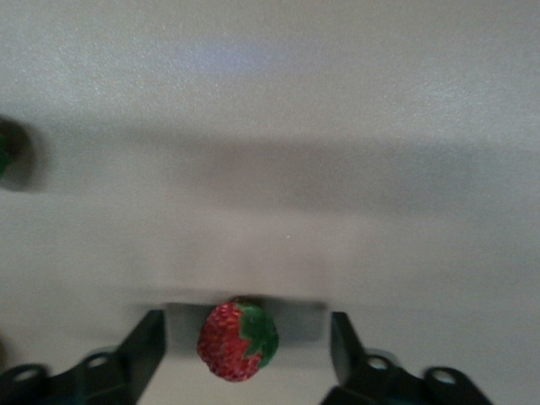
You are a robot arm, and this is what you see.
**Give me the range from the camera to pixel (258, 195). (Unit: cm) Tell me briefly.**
The depth is 14.2 cm.

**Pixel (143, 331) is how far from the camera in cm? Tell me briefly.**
That's 13.1 cm.

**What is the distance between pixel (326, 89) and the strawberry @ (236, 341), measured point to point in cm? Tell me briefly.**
Just about 10.9 cm.

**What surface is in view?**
It is a plain, pale grey surface with soft shadows and a slight sheen.

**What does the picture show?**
A red strawberry with green leaves sits between two black gripper fingers on a plain pale surface, with a bit of something green at the left edge.

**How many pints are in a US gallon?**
8 pints

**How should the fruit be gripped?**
Close the fingers gently and use light force, since soft fruit bruises easily.

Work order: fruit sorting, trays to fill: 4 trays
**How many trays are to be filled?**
The work order says 4 trays are to be filled.

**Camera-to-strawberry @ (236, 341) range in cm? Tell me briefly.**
Around 13.4 cm.

